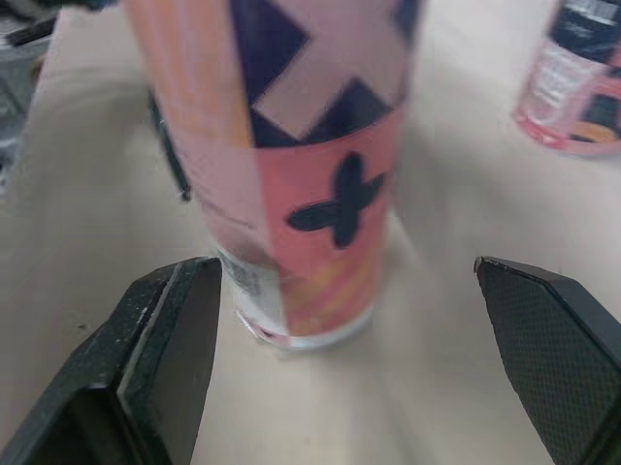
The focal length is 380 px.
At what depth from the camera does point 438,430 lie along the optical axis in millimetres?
118

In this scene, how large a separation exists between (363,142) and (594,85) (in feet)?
0.530

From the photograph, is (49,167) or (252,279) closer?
(252,279)

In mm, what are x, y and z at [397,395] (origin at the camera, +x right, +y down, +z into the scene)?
(28, 55, 126)

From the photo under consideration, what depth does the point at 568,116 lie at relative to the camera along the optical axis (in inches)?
7.51

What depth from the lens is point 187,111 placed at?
0.235ft

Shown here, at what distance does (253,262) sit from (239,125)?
0.136 ft

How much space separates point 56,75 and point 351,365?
0.982 feet

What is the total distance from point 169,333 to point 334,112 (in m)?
0.048

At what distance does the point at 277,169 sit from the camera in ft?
0.249

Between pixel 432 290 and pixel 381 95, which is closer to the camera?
pixel 381 95

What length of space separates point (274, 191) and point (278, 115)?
0.69 inches

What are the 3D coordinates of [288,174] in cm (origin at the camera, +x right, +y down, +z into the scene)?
(-0.5, -1.2, 7.7)

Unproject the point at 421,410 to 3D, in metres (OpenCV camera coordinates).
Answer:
(0.036, 0.058, 0.123)

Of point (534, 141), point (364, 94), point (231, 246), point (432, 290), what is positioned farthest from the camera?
point (534, 141)

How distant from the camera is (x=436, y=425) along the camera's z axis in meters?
0.119

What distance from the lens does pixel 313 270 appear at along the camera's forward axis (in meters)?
0.102

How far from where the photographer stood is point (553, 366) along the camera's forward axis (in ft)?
0.232

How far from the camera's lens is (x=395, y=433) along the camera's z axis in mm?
119

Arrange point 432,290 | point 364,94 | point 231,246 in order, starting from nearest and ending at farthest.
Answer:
point 364,94 → point 231,246 → point 432,290

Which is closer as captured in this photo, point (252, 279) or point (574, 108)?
point (252, 279)

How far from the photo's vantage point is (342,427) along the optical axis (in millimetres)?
120

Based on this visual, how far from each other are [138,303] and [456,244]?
139mm
